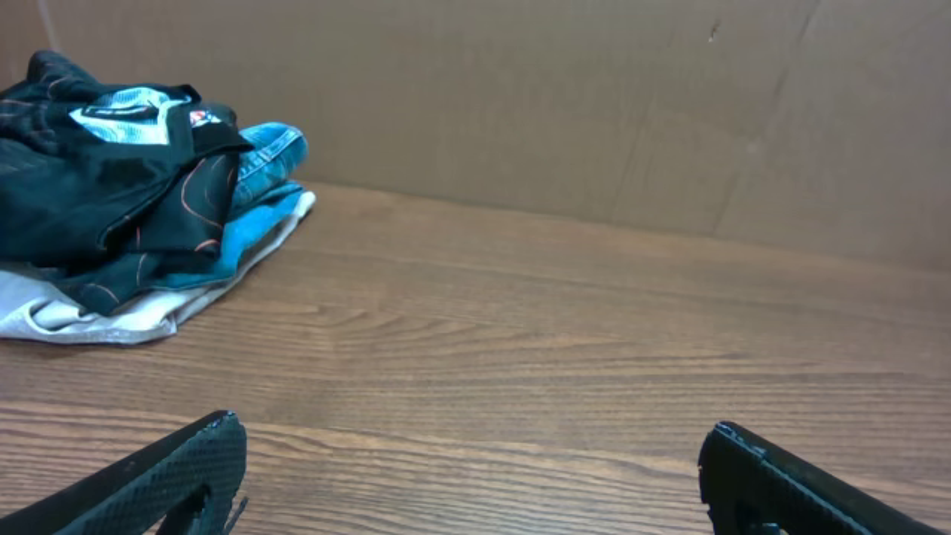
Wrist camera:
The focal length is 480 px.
how much further forward from fingertips to the black cloth @ (113, 207)
Give it in centimeters. Answer in a sentence. The black cloth @ (113, 207) is 22.7 cm ahead.
does the tool need to go right to center on the black cloth @ (113, 207)
Reply YES or NO. NO
